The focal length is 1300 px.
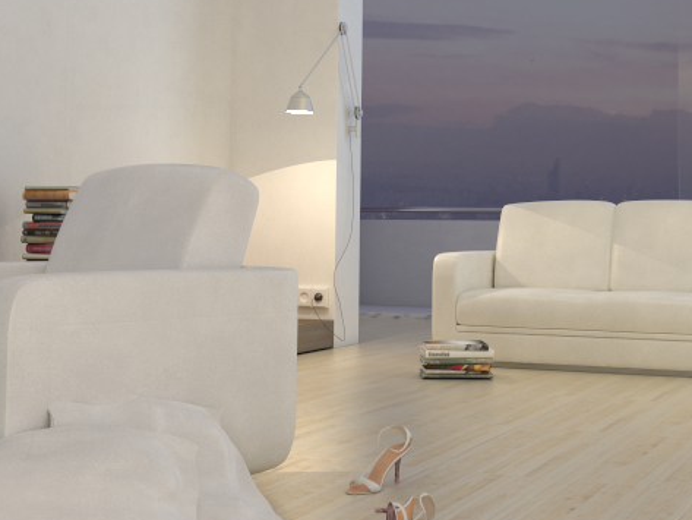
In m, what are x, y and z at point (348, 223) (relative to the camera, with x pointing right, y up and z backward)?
(0.02, 0.22, -7.71)

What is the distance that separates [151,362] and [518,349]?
3664 mm

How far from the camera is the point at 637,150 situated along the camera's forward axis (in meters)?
15.1

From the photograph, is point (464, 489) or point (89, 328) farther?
point (464, 489)

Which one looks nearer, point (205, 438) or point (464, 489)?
point (205, 438)

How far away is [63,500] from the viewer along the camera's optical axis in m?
2.67

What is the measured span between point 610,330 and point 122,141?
8.79 feet

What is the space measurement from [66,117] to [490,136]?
880 cm

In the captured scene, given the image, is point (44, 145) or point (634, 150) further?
point (634, 150)

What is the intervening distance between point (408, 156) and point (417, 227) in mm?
3166

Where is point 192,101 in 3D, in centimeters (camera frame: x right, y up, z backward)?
(-88, 90, -741)

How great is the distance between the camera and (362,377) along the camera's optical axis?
610cm

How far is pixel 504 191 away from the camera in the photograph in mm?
14651

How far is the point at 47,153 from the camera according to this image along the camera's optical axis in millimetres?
6233

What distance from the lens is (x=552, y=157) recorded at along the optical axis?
1480 cm

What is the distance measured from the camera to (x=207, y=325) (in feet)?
10.5

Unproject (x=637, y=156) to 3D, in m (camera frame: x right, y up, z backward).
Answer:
(3.42, 1.22, -15.09)

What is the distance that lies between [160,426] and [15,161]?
3.30 metres

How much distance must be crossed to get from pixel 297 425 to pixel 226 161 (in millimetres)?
3432

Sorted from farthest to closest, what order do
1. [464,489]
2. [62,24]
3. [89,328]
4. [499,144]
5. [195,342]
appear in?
[499,144]
[62,24]
[464,489]
[195,342]
[89,328]

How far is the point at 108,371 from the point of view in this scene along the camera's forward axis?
300 cm

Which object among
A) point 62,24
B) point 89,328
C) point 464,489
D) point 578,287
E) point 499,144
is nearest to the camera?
point 89,328

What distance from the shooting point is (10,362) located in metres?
2.83
